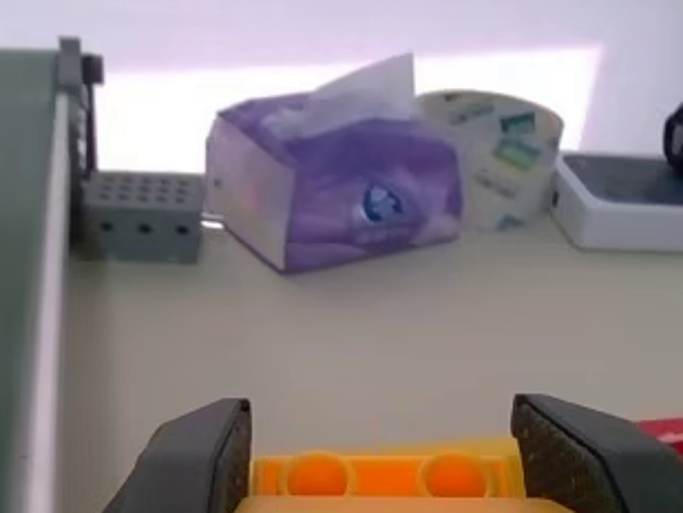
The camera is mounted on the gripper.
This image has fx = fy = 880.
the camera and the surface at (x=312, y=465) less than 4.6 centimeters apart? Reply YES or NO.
NO.
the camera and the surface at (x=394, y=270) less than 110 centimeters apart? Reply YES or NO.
YES.
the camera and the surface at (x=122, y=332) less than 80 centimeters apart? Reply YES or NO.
YES.
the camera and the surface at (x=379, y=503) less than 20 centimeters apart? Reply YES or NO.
YES.
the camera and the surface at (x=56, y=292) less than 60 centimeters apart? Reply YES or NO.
YES.
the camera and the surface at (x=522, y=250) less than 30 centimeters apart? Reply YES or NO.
NO.
